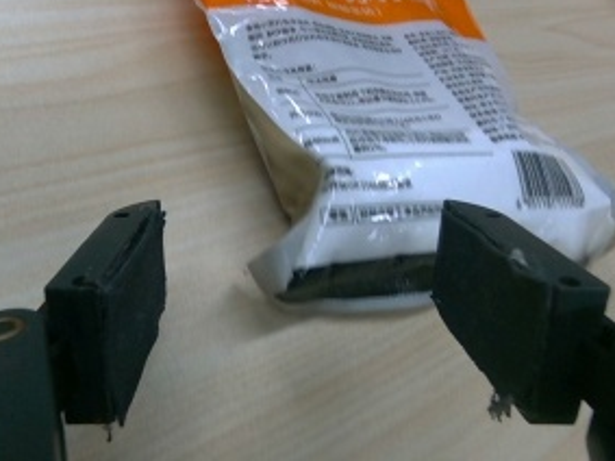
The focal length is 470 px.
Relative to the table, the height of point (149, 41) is 0 mm.
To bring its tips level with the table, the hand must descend 27 mm.
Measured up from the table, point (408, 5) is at 22 mm.
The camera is 120 mm above the table.
